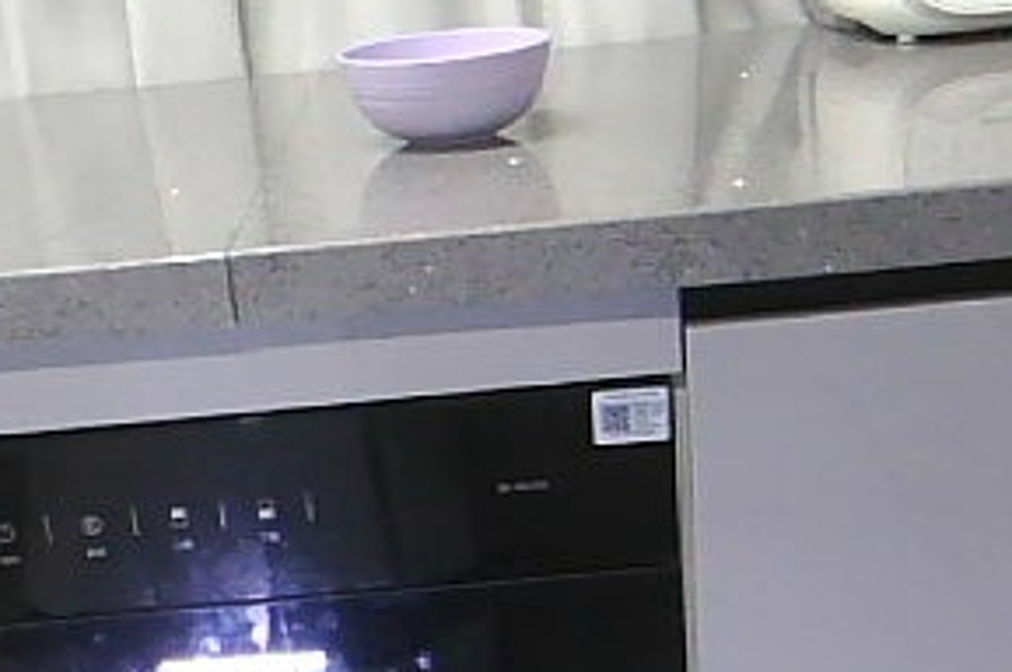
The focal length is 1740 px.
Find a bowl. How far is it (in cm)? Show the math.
Location: (453, 82)
Edges: (348, 85), (541, 85)
Size in the image = 541 - 348 = 193 px
Physical size ≈ 11.7 cm
Distance = focal length · physical size / size in the image = 1740 · 11.7 / 193 = 105.5 cm
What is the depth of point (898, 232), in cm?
86.2
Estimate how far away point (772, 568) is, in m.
0.948
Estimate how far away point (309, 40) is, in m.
1.469
